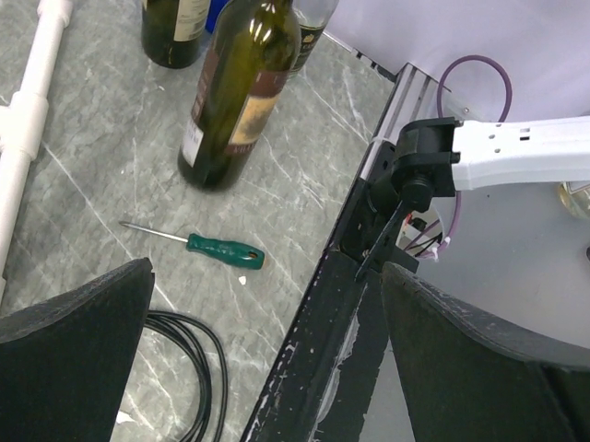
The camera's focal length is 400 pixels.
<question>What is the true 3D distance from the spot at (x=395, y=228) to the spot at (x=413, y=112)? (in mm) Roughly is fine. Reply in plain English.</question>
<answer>The actual distance between the spot at (x=395, y=228) and the spot at (x=413, y=112) is close to 235 mm.</answer>
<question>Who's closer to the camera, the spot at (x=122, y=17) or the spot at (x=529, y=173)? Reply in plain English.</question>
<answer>Weighing the spot at (x=122, y=17) against the spot at (x=529, y=173) for camera distance, the nearer is the spot at (x=529, y=173).</answer>
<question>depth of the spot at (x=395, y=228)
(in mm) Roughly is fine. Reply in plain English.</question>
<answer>The spot at (x=395, y=228) sits 532 mm from the camera.</answer>
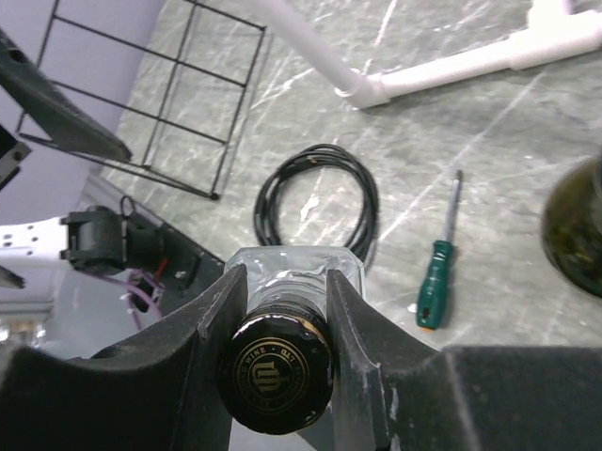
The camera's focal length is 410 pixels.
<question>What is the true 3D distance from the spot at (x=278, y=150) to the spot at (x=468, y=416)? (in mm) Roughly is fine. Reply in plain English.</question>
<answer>The actual distance between the spot at (x=278, y=150) and the spot at (x=468, y=416) is close to 536 mm.</answer>
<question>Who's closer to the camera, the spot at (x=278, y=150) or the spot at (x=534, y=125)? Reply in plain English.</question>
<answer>Weighing the spot at (x=278, y=150) against the spot at (x=534, y=125) for camera distance, the nearer is the spot at (x=534, y=125).</answer>
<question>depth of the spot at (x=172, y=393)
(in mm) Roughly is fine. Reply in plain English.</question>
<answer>The spot at (x=172, y=393) sits 67 mm from the camera.</answer>
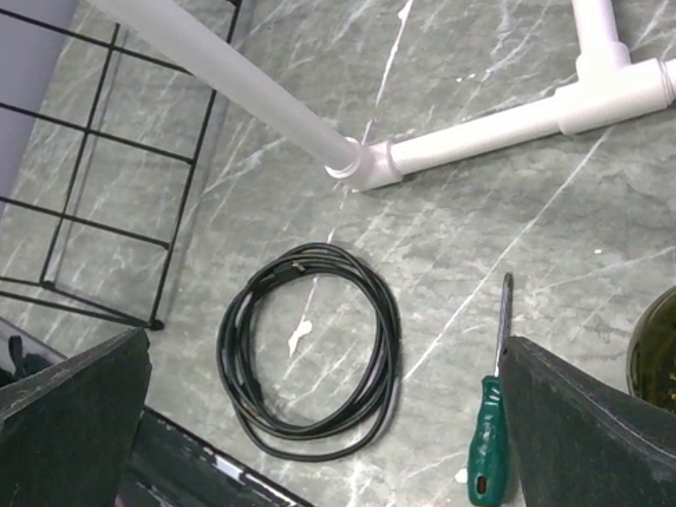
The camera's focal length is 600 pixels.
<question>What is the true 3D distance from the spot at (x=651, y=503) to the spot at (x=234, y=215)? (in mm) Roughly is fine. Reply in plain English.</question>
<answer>The actual distance between the spot at (x=651, y=503) and the spot at (x=234, y=215) is close to 528 mm.</answer>
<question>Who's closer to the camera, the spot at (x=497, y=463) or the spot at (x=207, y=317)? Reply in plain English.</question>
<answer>Weighing the spot at (x=497, y=463) against the spot at (x=207, y=317) for camera distance, the nearer is the spot at (x=497, y=463).</answer>
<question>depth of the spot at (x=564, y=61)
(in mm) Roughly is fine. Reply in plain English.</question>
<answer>The spot at (x=564, y=61) sits 447 mm from the camera.</answer>
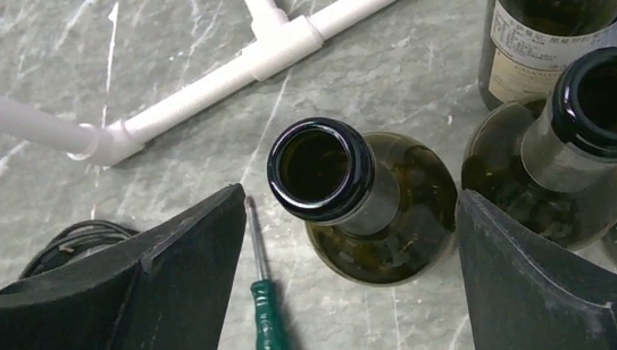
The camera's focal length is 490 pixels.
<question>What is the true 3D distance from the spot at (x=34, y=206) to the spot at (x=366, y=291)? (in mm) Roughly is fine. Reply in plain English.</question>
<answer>The actual distance between the spot at (x=34, y=206) and the spot at (x=366, y=291) is close to 337 mm.</answer>
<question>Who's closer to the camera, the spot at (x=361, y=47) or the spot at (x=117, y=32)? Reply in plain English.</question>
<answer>Weighing the spot at (x=361, y=47) against the spot at (x=117, y=32) for camera distance, the nearer is the spot at (x=361, y=47).</answer>
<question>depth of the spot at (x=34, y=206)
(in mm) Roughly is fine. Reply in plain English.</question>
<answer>The spot at (x=34, y=206) sits 516 mm from the camera.</answer>
